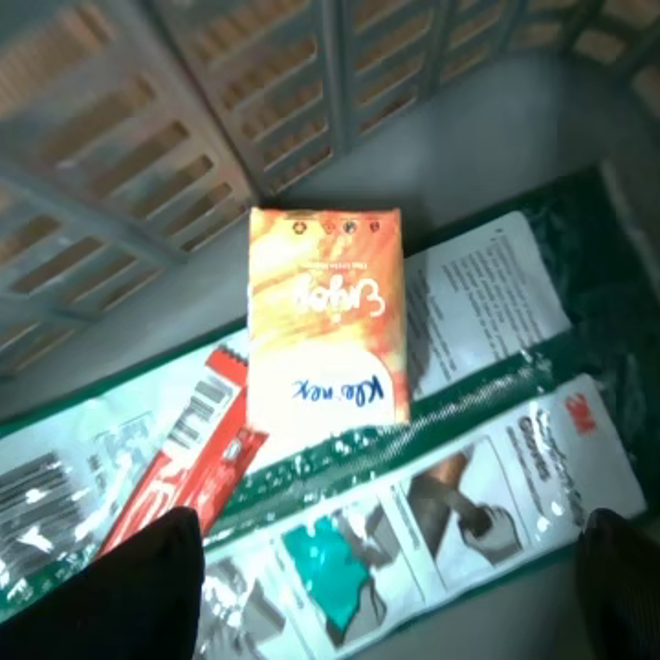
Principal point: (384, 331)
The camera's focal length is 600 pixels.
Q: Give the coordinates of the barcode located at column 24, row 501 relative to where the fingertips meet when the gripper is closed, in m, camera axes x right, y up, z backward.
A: -0.128, -0.027, -0.116
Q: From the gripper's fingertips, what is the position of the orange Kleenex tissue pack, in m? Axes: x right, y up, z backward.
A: -0.018, 0.037, -0.097
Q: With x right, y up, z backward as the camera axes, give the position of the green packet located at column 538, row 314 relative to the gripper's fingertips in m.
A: 0.060, 0.040, -0.134
